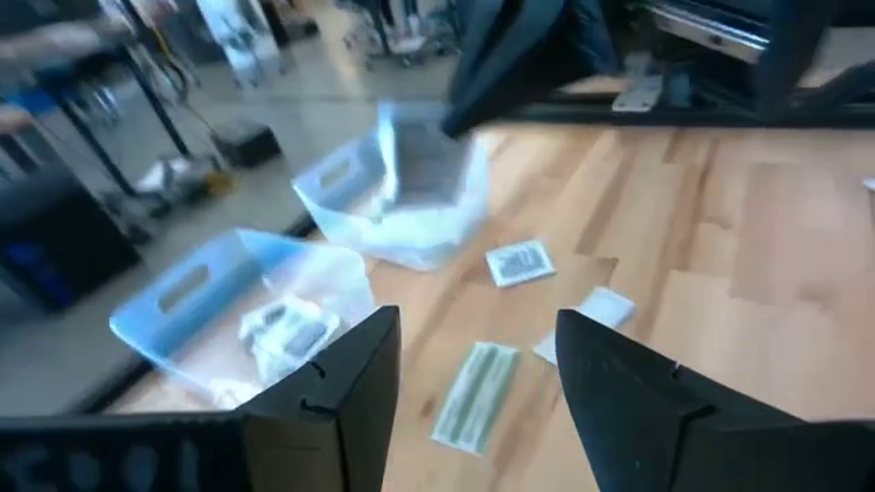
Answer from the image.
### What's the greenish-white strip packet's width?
Around 40 mm.

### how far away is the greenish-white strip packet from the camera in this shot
Around 326 mm.

